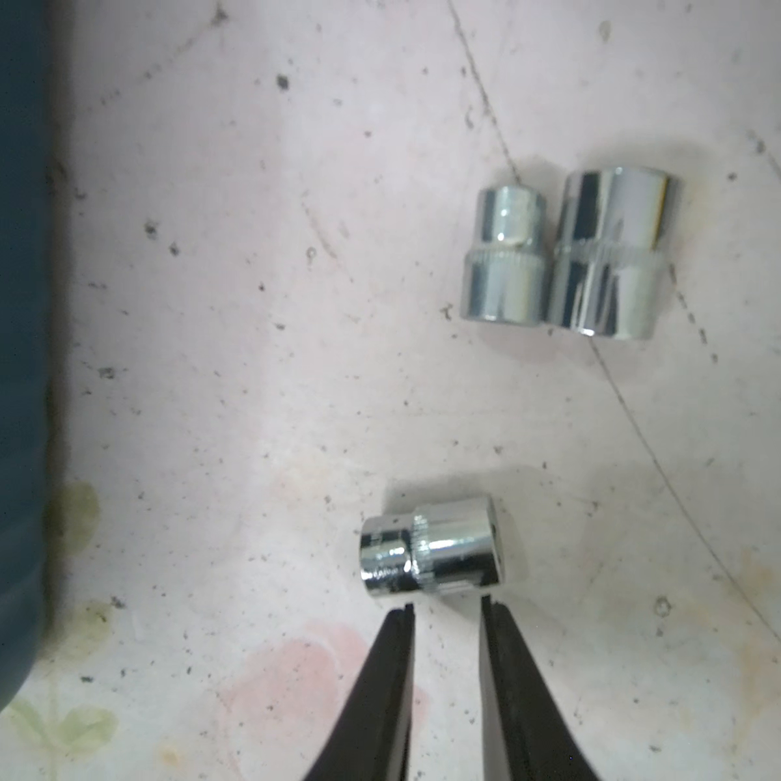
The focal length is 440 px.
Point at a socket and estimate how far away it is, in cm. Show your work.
Location: (431, 554)
Edge pixels: (359, 560), (498, 539)
Apparent size = √((498 − 359)² + (560 − 539)²) = 141 px
True size ≈ 3.2 cm
Distance from the camera = focal length × true size ÷ apparent size = 440 × 3.2 ÷ 141 = 10.0 cm
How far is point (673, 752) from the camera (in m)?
0.112
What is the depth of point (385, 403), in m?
0.101
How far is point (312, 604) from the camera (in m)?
0.115
